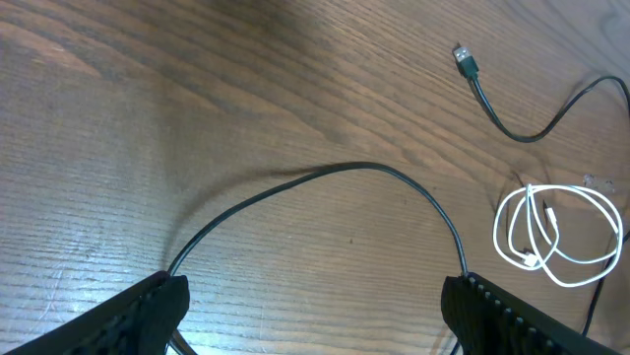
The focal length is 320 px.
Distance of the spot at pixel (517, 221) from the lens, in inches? 14.7 in.
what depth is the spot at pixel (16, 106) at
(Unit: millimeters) 183 mm.
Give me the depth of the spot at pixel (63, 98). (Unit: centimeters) 19.2 cm.
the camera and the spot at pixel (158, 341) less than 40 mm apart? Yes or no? No.
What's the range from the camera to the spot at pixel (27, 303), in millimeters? 188 mm.
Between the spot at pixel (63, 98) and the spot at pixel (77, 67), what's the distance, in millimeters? 21 mm.
